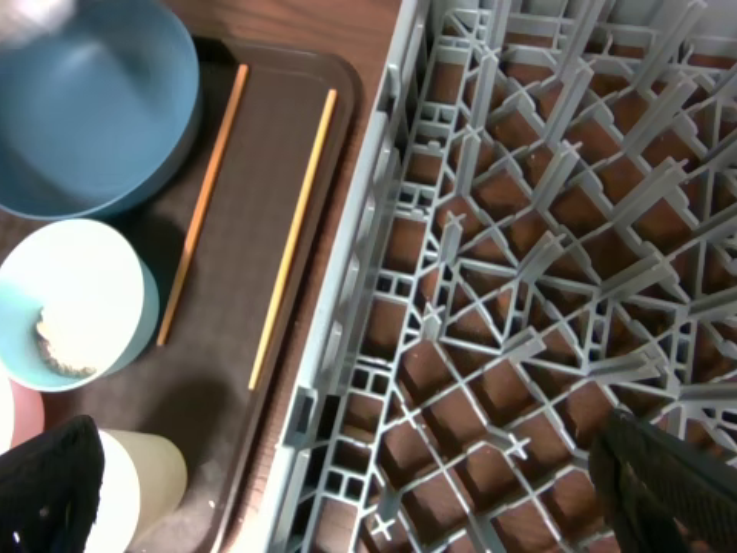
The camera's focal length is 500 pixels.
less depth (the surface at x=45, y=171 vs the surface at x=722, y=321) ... the surface at x=722, y=321
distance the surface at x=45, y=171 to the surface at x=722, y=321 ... 20.4 inches
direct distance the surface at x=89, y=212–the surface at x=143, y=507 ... 8.0 inches
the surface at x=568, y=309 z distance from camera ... 13.4 inches
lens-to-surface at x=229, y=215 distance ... 15.1 inches
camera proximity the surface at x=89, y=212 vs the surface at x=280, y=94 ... the surface at x=89, y=212
